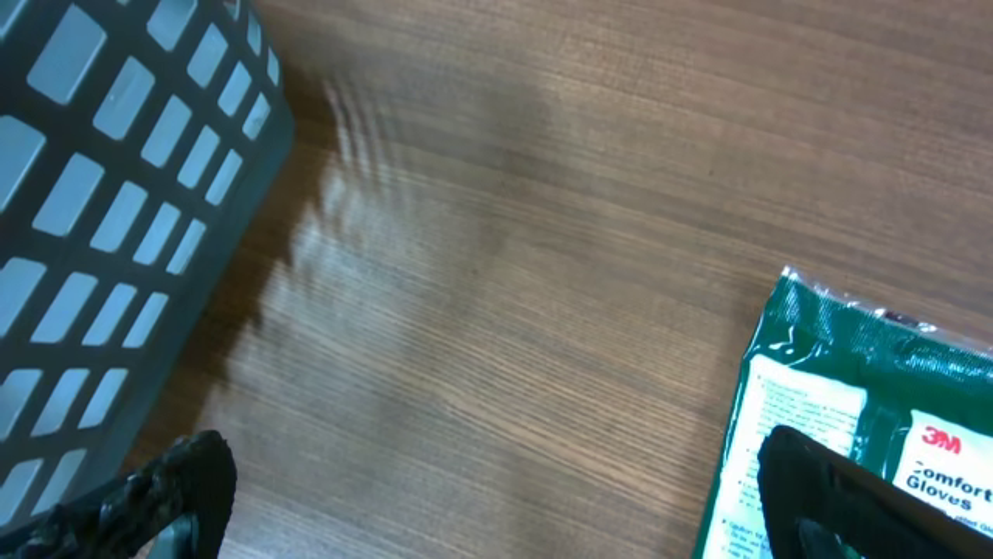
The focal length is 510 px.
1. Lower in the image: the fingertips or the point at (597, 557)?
the point at (597, 557)
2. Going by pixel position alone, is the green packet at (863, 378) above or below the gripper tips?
above
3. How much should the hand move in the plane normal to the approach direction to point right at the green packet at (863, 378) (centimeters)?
right 17 cm, then down 7 cm
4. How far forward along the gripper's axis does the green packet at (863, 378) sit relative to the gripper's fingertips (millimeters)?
121 mm
